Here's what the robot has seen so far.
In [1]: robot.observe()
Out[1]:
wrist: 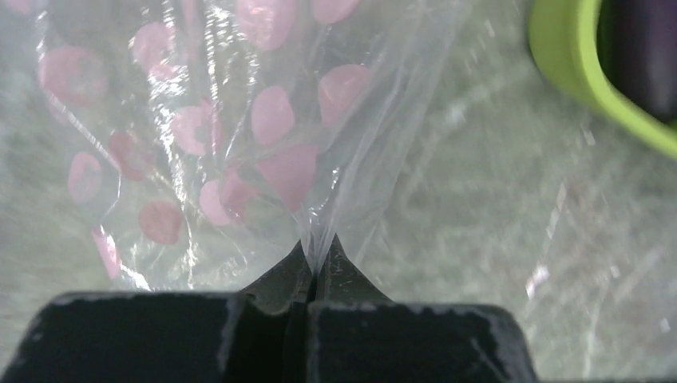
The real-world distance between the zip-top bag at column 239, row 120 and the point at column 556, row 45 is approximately 20.2 centimeters.
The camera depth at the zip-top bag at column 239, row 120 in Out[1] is 23.2 centimeters.
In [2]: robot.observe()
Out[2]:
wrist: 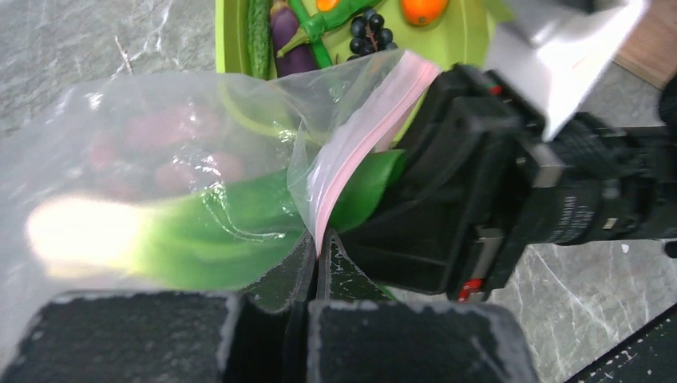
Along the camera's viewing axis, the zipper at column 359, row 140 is 14.1 centimeters out.
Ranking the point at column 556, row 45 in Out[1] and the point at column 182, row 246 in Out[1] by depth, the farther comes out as the point at column 182, row 246 in Out[1].
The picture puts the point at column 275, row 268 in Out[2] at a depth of 9.6 centimeters.
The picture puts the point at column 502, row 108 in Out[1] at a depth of 26.0 centimeters.
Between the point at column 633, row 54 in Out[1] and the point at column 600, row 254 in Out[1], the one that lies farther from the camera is the point at column 600, row 254 in Out[1].
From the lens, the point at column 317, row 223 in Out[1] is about 26.3 centimeters away.
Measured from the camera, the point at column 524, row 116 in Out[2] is 13.1 centimeters away.
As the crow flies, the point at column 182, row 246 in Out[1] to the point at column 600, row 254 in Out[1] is 36.8 centimeters.
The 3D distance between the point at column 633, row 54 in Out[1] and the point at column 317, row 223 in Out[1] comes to 23.2 centimeters.
